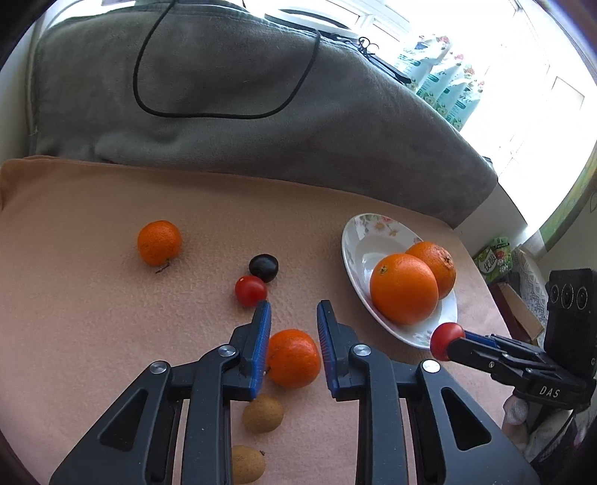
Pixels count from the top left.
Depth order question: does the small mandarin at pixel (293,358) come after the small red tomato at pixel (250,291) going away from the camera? No
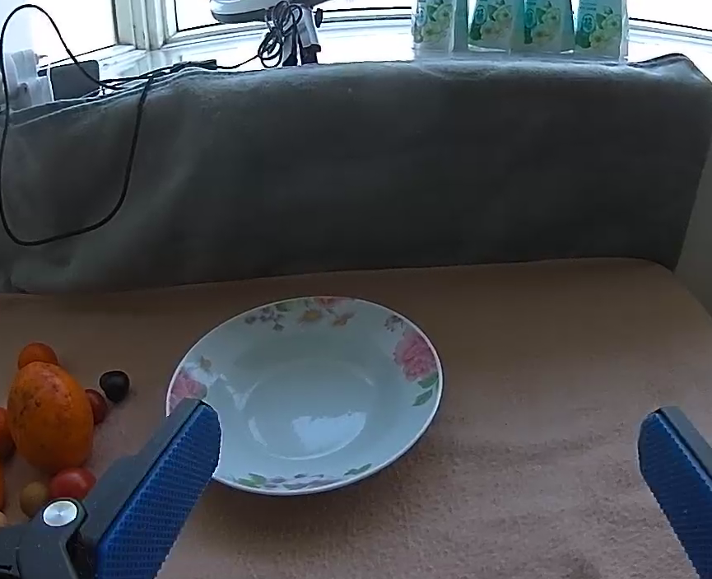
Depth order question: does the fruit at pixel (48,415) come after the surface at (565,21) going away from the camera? No
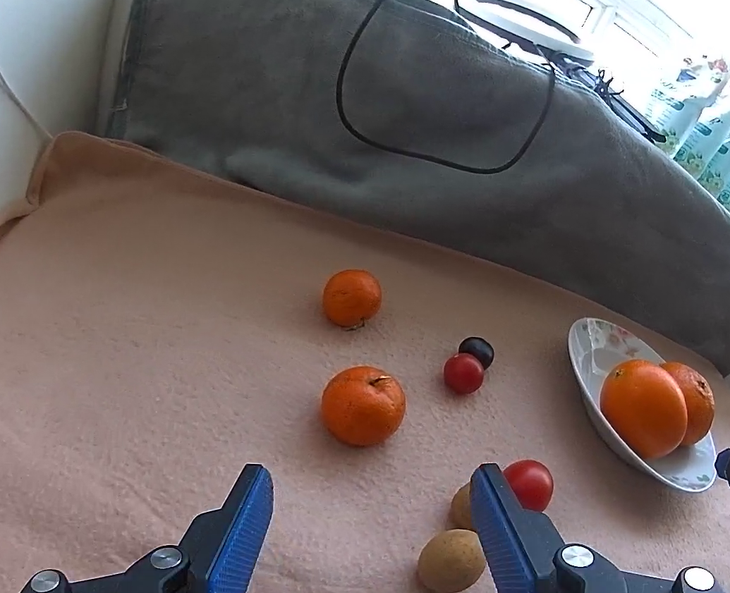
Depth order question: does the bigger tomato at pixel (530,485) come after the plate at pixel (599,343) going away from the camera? No
